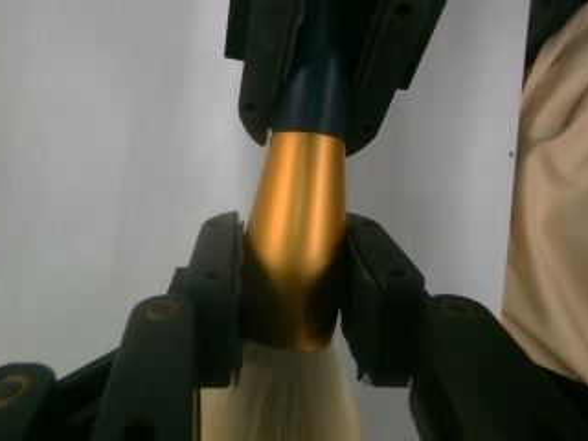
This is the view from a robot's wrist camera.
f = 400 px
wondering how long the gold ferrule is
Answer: 0.040 m
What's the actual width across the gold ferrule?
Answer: 0.019 m
